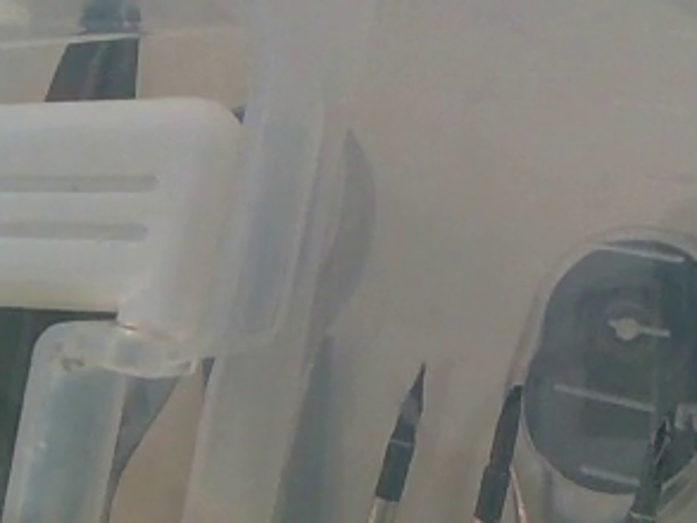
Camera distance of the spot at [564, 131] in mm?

Approximately 185 millimeters.

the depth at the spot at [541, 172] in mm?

Approximately 186 millimeters.

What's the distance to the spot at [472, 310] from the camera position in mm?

Approximately 188 millimeters.

